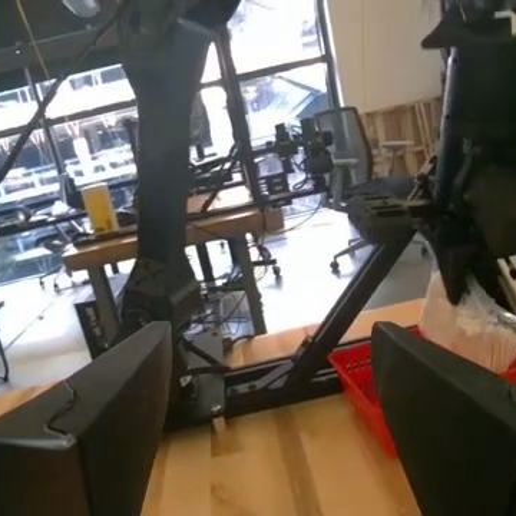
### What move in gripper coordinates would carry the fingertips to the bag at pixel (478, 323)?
8.1 inches right, 5.4 inches down, 10.9 inches forward

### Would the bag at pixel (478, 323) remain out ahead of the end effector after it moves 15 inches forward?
no

